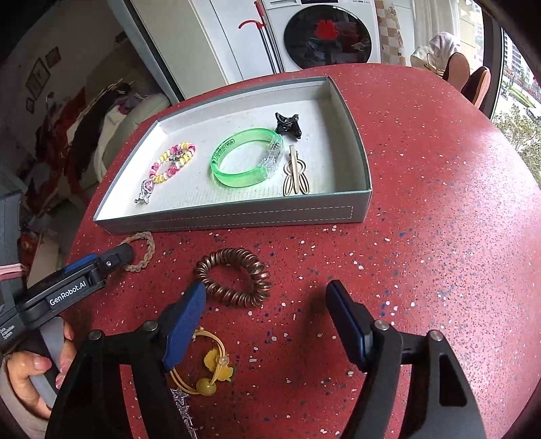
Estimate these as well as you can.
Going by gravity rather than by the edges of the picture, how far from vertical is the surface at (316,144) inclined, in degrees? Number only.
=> 89
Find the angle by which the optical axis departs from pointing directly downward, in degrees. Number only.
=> 36
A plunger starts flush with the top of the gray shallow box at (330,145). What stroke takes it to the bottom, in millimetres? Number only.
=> 32
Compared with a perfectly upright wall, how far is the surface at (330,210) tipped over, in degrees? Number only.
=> 2
